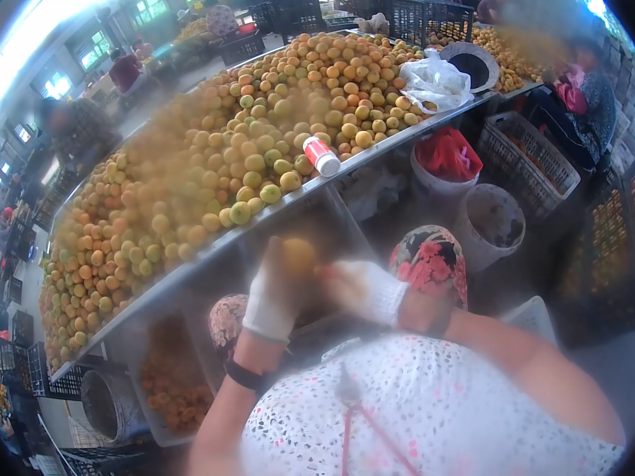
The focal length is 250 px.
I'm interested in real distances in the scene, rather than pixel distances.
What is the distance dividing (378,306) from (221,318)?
0.320 m

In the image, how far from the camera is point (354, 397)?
0.199 m

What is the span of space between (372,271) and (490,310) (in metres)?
0.751

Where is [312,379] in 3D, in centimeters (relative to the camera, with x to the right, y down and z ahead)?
(-0.6, 16.1, 24.5)

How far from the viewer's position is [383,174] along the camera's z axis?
94.8 centimetres

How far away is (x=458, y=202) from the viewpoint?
0.766m

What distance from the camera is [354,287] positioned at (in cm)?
28.5

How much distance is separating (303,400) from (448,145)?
85.5cm

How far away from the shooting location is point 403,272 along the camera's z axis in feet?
1.397

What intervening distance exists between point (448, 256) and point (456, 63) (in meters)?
0.732

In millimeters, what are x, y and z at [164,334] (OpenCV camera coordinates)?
(-588, 369, 749)

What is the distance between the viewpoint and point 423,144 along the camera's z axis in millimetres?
823

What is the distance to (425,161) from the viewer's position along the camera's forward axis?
2.747 ft

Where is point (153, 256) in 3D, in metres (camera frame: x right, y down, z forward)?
(-0.418, 0.046, 0.520)

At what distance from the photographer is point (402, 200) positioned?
983 millimetres

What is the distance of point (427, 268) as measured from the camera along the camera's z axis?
39.1cm
